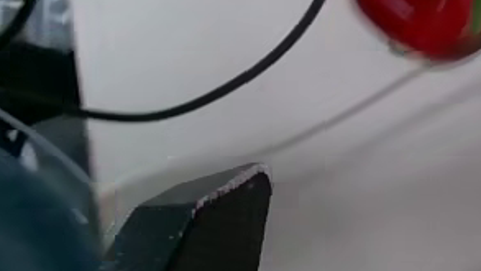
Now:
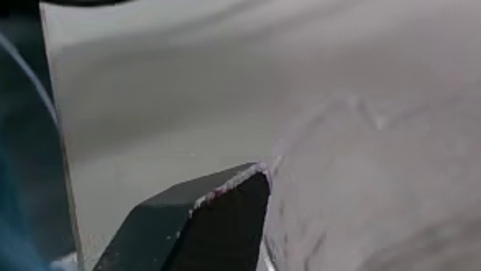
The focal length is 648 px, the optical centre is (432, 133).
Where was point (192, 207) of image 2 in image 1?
on the gripper
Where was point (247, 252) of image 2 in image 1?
on the gripper
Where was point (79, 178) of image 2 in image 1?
out of view
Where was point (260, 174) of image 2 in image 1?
on the gripper
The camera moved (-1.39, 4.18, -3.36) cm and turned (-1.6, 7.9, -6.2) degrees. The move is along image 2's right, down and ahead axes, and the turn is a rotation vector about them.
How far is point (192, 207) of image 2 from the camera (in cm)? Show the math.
In image 1: it moves with the camera, so can't triangulate
Depth ≈ 7.3 cm
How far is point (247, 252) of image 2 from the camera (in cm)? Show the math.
In image 1: it moves with the camera, so can't triangulate
Depth ≈ 8.8 cm
